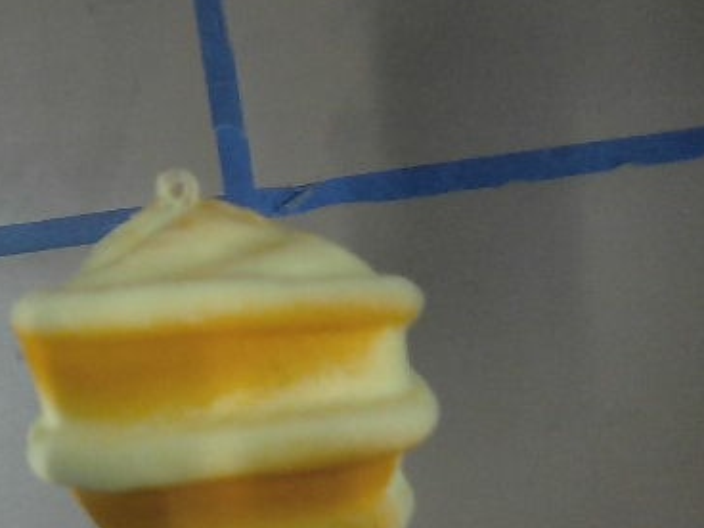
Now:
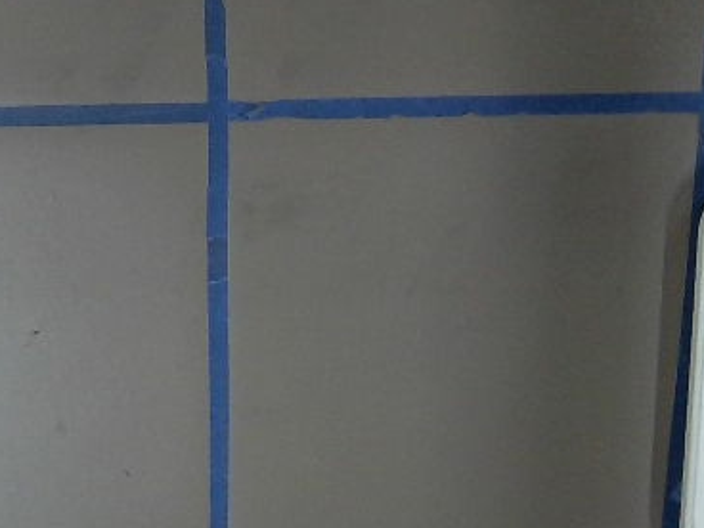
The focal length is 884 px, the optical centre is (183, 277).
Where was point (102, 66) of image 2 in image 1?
[60, 162]
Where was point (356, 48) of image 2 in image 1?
[444, 86]
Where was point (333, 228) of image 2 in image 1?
[433, 352]
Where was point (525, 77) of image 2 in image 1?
out of view
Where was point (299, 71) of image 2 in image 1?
[358, 132]
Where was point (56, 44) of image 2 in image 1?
out of view
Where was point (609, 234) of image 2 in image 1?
out of view
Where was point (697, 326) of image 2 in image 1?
out of view
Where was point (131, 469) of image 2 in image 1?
out of view
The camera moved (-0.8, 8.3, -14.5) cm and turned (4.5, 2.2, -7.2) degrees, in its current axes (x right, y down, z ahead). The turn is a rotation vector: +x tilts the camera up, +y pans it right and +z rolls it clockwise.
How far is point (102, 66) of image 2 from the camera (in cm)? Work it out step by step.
Same point in image 1: (60, 162)
Lens distortion: small
Corrected for the turn = (60, 162) rotated by (-4.5, -2.2, 7.2) degrees = (37, 215)
Parallax in y = 215 − 66 = 149 px
Pixels from centre = 215 − 277 = -62 px
Depth = (focal length × move down − pixels from centre × move ahead) / parallax = (884 × 8.3 − (-62) × (-14.5)) / 149 = (7337.2 − 899) / 149 = 6438.2 / 149 = 43.2 cm
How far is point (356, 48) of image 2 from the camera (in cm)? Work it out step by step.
Same point in image 1: (444, 86)
Lens distortion: small
Corrected for the turn = (444, 86) rotated by (-4.5, -2.2, 7.2) degrees = (422, 190)
Parallax in y = 190 − 48 = 142 px
Pixels from centre = 190 − 277 = -87 px
Depth = (focal length × move down − pixels from centre × move ahead) / parallax = (884 × 8.3 − (-87) × (-14.5)) / 142 = (7337.2 − 1261.5) / 142 = 6075.7 / 142 = 42.8 cm
